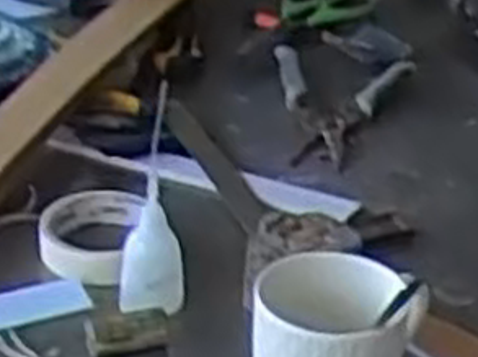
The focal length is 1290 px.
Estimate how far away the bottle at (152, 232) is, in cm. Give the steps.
Endpoints: (166, 80), (166, 314)
Actual size: about 15.9 cm
Apparent size = 314 - 80 = 234 px
Distance from the camera = focal length * actual size / apparent size = 1290 * 15.9 / 234 = 87.7 cm
